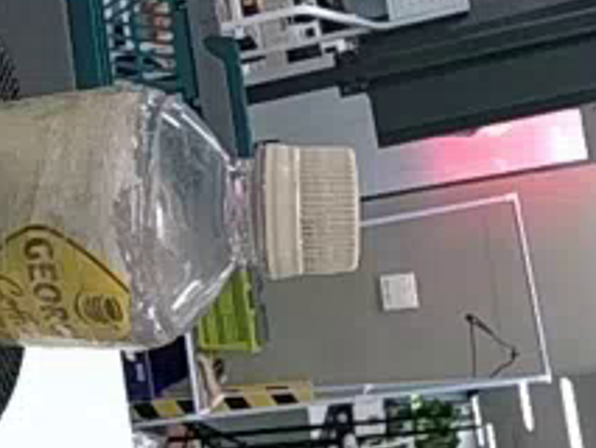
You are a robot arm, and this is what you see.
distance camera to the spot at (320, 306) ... 214 cm
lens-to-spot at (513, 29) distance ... 145 cm
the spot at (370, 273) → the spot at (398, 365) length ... 33 cm
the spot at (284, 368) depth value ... 218 cm
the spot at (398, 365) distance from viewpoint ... 212 cm
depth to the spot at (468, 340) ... 206 cm
